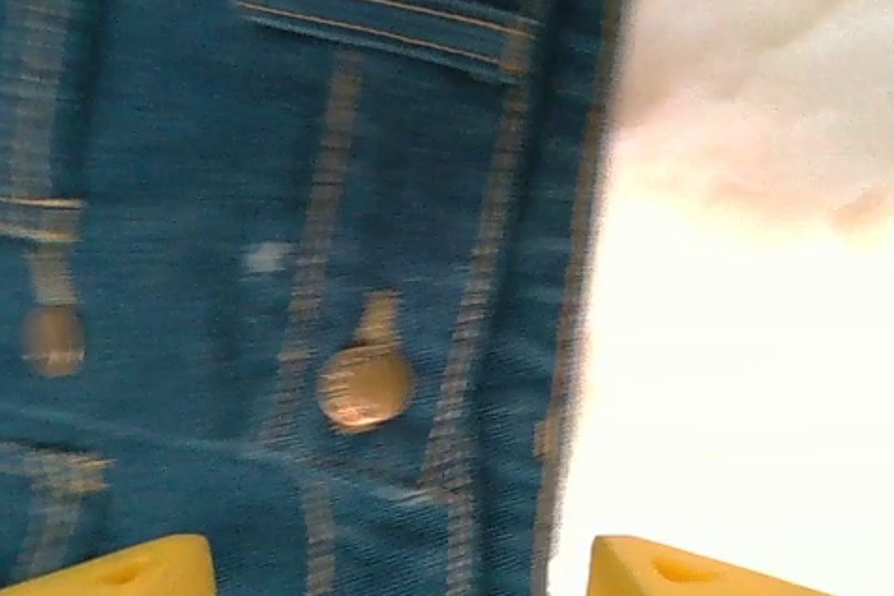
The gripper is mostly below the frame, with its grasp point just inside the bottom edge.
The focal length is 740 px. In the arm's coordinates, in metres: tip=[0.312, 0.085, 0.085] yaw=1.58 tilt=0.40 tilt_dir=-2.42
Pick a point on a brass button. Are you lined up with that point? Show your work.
Brass button: pixel (362, 383)
Going straight down, the gripper lands at: (486, 405)
Offset right in the picture ~ -0.028 m
Offset up in the picture ~ 0.003 m
Picture right, in the arm's axes = (cos(yaw), sin(yaw)) = (cos(1.58), sin(1.58)) = (-0.009, 1.000)
Picture up, in the arm's axes = (-sin(yaw), cos(yaw)) = (-1.000, -0.009)
Move = offset right * picture right + offset up * picture up = -0.028 * (-0.009, 1.000) + 0.003 * (-1.000, -0.009) = (-0.003, -0.028) m
New position = tip + move = (0.312, 0.085) + (-0.003, -0.028) = (0.309, 0.057) m
Distance to move = sqrt((-0.003)**2 + (-0.028)**2) = 0.028 m
Lined up (within 0.02 m)? 0.028 >= 0.02, so no
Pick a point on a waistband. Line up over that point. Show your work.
Waistband: pixel (546, 210)
Going straight down, the gripper lands at: (486, 405)
Offset right in the picture ~ 0.012 m
Offset up in the picture ~ 0.043 m
Picture right, in the arm's axes = (cos(yaw), sin(yaw)) = (cos(1.58), sin(1.58)) = (-0.009, 1.000)
Picture up, in the arm's axes = (-sin(yaw), cos(yaw)) = (-1.000, -0.009)
Move = offset right * picture right + offset up * picture up = 0.012 * (-0.009, 1.000) + 0.043 * (-1.000, -0.009) = (-0.043, 0.012) m
New position = tip + move = (0.312, 0.085) + (-0.043, 0.012) = (0.269, 0.097) m
Distance to move = sqrt((-0.043)**2 + 0.012**2) = 0.045 m
Lined up before the move (within 0.02 m)? 0.045 >= 0.02, so no
